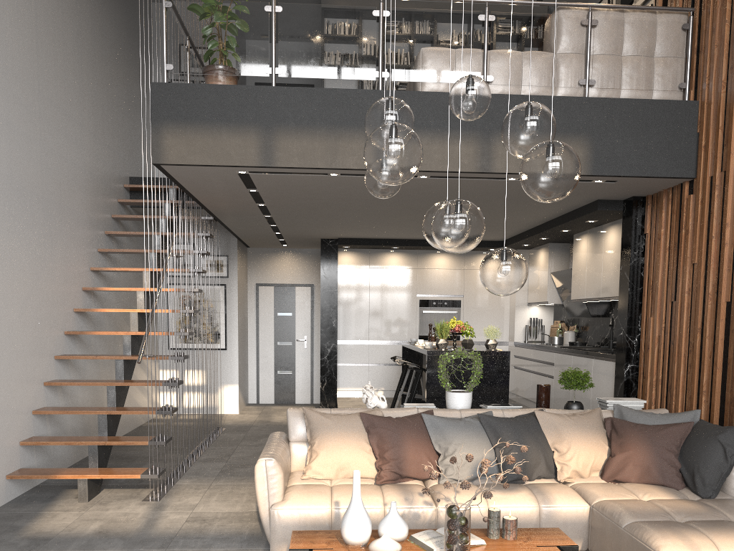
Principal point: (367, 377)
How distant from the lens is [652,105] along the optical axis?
5001 millimetres

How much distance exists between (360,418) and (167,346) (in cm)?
586

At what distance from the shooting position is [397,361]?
768cm

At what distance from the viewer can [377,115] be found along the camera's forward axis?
2654mm

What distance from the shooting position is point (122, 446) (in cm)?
715

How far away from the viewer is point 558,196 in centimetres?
248

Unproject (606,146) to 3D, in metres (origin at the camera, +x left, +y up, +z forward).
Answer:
(-1.91, 1.85, 5.01)

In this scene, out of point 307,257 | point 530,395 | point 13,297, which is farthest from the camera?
point 307,257

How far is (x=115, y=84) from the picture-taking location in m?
7.45

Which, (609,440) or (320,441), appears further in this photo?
(609,440)

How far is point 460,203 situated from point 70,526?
3533 millimetres

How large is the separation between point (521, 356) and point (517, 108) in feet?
22.3

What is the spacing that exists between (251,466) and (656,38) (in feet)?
16.9

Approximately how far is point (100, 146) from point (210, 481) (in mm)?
4057

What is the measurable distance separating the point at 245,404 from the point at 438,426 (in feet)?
21.3

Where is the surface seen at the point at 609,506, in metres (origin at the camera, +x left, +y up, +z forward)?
(-1.45, -0.77, 3.76)

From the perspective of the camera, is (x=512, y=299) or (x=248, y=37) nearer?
(x=248, y=37)

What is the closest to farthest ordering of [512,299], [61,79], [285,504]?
1. [285,504]
2. [61,79]
3. [512,299]

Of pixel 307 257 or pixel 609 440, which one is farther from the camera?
pixel 307 257

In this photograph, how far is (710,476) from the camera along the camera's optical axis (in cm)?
400

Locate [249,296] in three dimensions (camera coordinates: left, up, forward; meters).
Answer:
(2.00, 1.37, 10.65)

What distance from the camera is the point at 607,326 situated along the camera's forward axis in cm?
778

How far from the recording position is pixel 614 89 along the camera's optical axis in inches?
200
